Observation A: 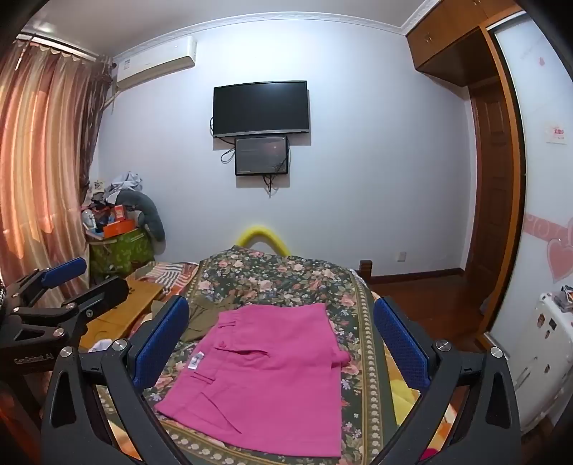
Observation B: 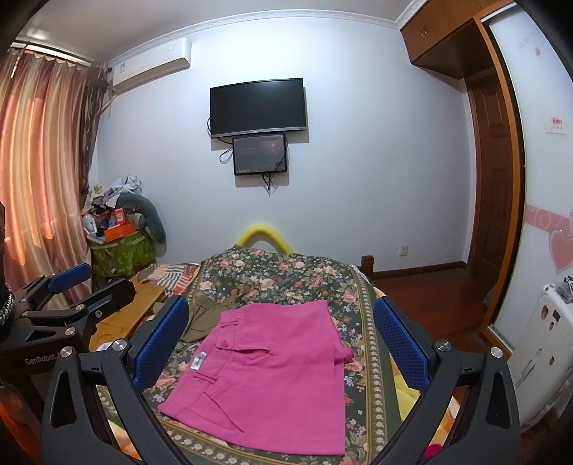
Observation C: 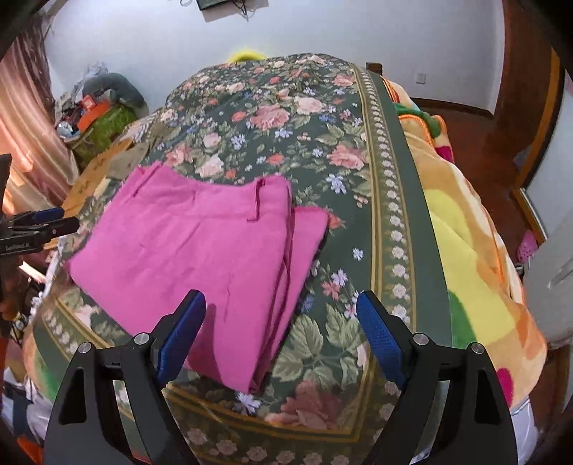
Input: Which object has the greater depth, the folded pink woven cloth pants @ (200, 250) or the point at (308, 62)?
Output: point at (308, 62)
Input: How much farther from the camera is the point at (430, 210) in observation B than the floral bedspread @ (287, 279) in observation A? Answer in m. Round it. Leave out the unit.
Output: 0.8
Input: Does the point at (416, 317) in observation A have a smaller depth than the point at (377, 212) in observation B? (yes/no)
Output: Yes
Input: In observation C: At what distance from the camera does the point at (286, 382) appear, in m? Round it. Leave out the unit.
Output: 0.1
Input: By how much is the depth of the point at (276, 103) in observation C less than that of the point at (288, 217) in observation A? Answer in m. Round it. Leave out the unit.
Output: 1.4
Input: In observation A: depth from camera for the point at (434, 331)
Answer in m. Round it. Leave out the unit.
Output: 1.1
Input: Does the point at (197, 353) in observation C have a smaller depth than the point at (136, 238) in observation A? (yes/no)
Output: Yes
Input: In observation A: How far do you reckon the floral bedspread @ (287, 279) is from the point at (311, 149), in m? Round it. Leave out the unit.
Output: 1.1
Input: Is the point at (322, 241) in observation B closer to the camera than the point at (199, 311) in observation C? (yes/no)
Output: No
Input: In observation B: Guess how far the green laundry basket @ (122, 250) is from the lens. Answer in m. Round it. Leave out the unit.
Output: 1.4
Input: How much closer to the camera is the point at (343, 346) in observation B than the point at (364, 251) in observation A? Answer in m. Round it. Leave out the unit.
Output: 1.3
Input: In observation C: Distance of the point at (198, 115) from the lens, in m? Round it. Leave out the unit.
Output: 0.4
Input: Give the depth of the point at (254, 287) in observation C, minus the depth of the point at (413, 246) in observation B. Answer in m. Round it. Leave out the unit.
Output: -1.7
